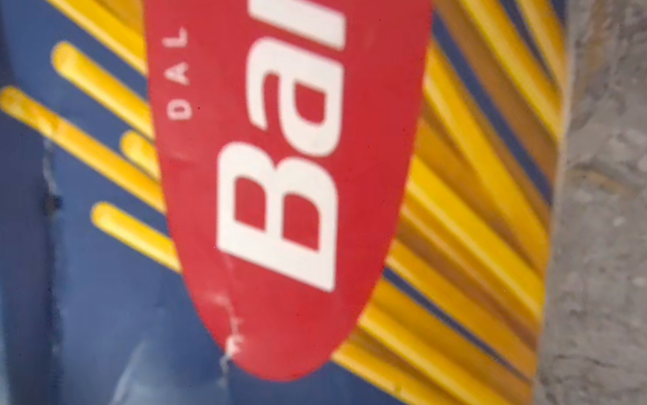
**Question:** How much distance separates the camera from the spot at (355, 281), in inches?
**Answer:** 2.4 inches.

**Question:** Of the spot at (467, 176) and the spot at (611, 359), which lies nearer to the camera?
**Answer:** The spot at (467, 176).

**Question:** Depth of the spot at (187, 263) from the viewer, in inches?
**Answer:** 2.3 inches.

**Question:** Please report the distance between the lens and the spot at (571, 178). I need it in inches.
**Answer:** 3.7 inches.

